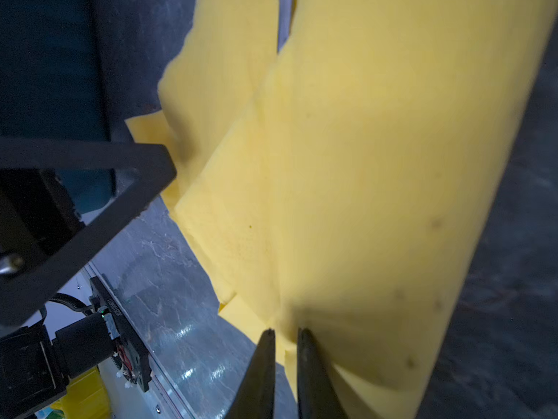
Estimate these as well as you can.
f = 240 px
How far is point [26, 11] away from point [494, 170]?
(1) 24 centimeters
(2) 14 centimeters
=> 1
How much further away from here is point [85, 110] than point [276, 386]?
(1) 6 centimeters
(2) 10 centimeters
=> 1
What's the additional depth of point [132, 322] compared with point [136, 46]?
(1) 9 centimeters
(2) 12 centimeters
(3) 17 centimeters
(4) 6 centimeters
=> 3
